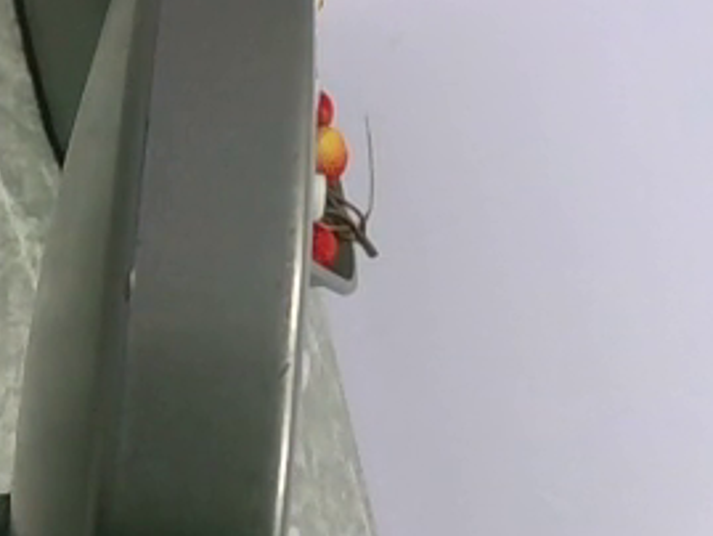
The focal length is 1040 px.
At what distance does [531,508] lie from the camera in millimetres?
888

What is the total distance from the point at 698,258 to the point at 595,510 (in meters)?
0.217

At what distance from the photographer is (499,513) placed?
892 mm

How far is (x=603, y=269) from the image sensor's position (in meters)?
0.899

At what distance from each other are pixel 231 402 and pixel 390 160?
878 mm

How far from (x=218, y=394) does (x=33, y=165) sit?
0.383 m

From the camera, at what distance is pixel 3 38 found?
0.434 metres

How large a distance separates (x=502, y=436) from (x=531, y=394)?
0.140 ft

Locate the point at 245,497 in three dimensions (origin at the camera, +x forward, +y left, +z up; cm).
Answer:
(7.0, 0.8, -1.6)

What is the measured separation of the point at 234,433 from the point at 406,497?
2.818 ft

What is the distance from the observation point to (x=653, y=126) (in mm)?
905

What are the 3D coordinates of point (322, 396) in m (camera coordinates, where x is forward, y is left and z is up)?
(0.812, 0.027, -0.100)

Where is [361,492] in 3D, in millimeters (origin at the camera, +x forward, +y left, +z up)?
(854, -4, -185)

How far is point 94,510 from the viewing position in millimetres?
68

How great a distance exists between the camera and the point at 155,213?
0.072 meters

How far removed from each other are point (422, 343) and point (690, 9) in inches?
13.22

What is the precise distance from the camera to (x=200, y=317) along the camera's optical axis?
0.071 m

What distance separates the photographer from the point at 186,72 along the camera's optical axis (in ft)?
0.256
